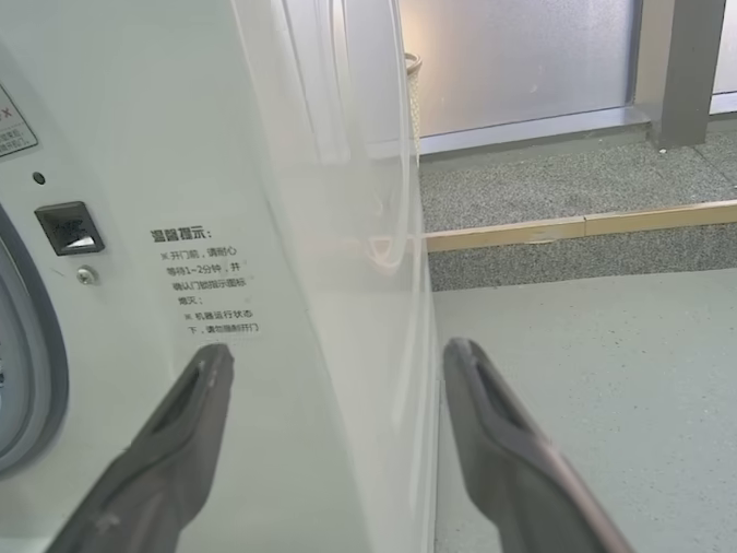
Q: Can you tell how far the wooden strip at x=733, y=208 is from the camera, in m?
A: 0.850 m.
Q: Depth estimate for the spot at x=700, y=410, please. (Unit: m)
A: That's 0.685 m.
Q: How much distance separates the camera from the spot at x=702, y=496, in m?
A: I'd say 0.589 m.
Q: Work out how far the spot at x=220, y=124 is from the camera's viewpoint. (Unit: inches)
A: Approximately 6.6 in.
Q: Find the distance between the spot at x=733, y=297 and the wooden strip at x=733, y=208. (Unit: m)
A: The distance is about 0.138 m.
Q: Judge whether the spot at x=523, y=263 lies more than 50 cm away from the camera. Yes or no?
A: yes
